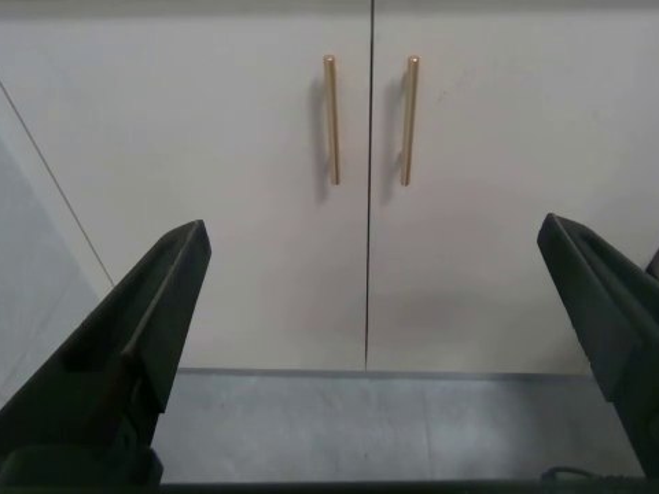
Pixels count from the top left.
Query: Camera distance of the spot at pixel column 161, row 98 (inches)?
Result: 18.0
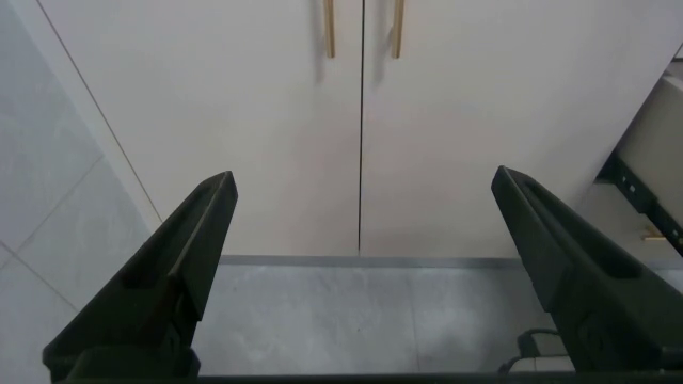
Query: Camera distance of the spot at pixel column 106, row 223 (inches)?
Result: 22.4
